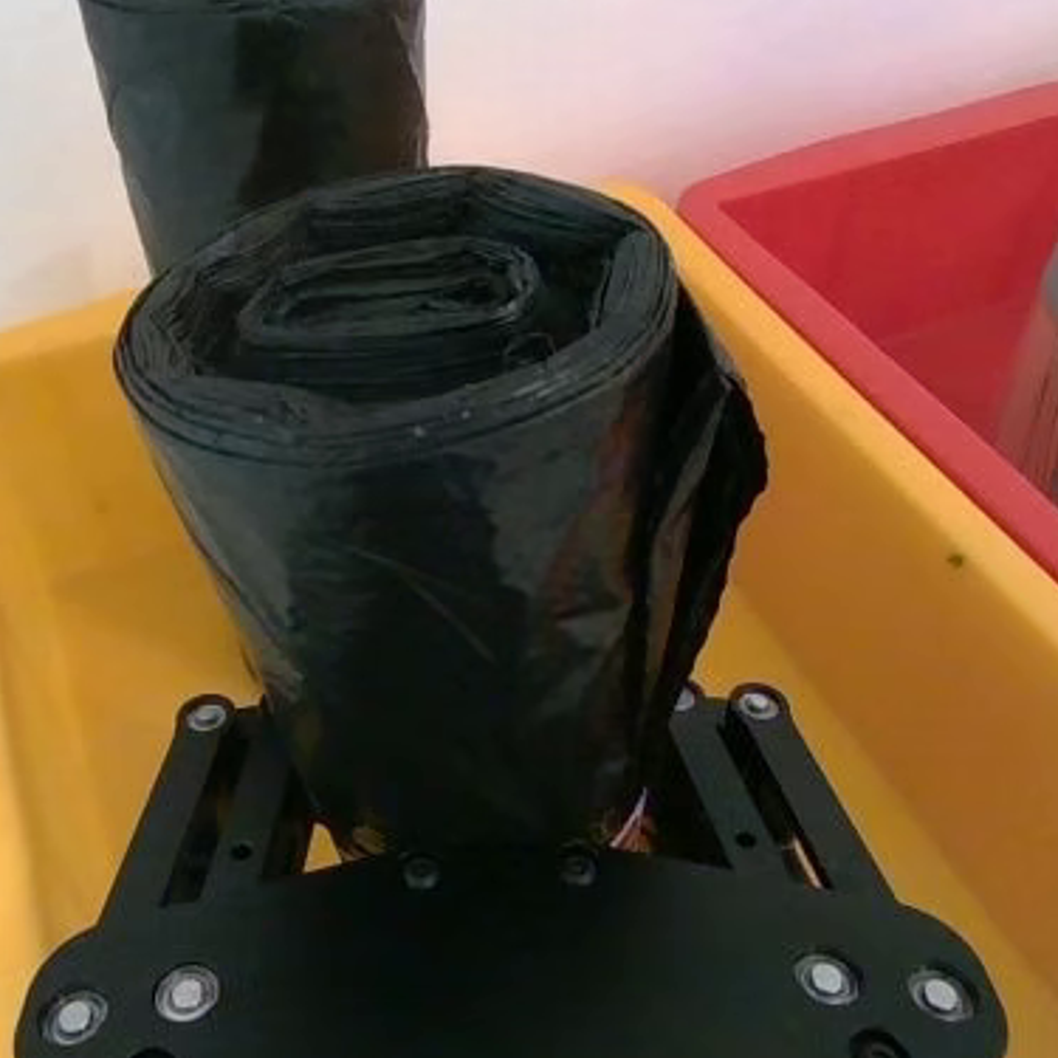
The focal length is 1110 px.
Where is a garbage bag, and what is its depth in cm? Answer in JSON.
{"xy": [447, 418], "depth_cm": 8.3}
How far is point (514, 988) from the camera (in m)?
0.099
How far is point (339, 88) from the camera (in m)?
0.147
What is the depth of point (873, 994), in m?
0.096
